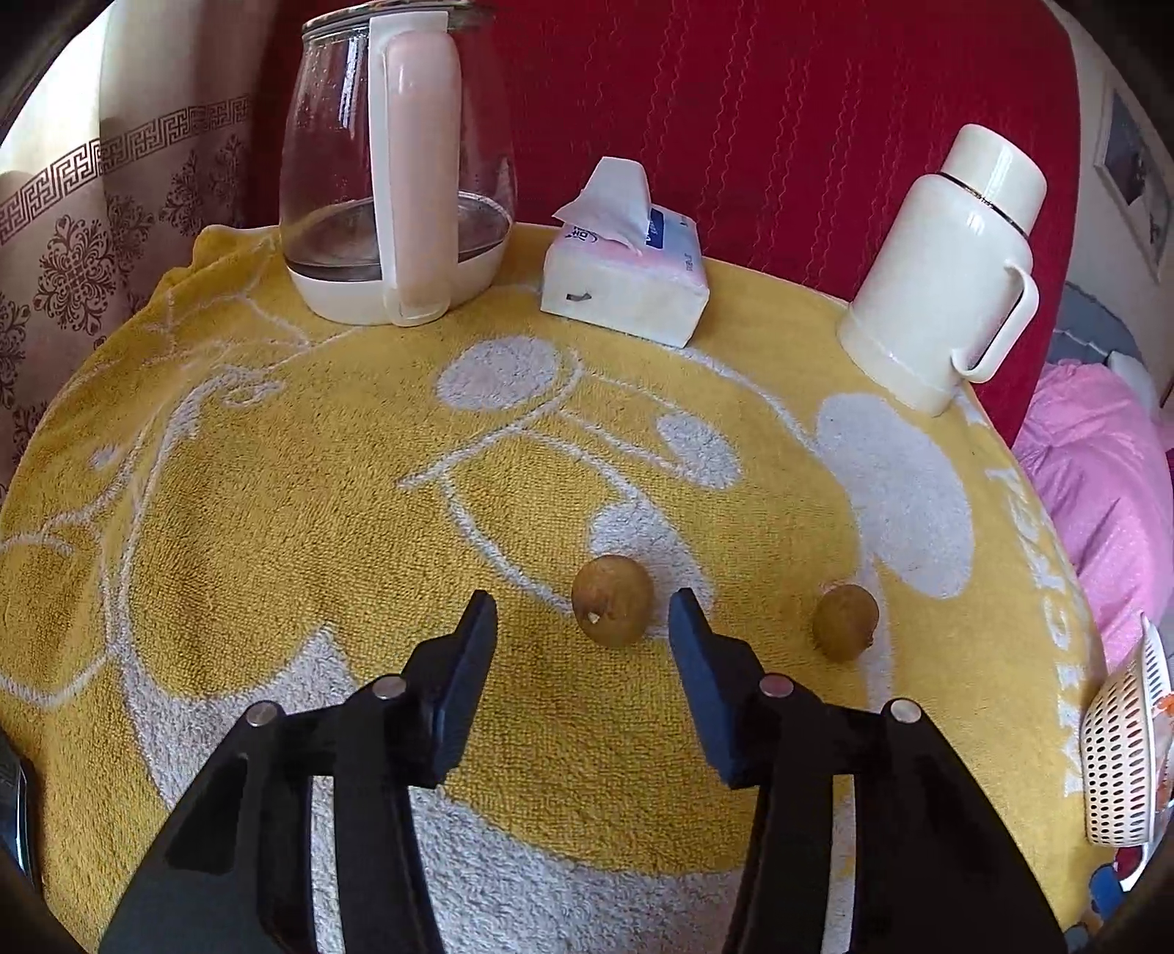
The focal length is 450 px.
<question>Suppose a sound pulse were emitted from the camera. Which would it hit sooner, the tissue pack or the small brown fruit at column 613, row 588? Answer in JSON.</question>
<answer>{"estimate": "the small brown fruit"}</answer>
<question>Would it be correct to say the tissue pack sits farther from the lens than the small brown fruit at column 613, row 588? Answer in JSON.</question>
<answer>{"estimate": "yes"}</answer>
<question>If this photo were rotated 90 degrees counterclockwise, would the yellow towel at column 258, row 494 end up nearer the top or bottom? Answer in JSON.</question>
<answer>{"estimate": "bottom"}</answer>
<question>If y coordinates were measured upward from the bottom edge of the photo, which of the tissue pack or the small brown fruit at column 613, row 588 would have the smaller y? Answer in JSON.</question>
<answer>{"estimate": "the small brown fruit"}</answer>
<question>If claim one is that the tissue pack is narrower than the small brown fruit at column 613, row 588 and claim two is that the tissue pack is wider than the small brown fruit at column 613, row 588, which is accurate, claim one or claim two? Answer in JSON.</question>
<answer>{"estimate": "claim two"}</answer>
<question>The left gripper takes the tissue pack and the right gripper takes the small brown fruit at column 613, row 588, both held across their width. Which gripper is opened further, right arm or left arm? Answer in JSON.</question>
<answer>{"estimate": "left arm"}</answer>
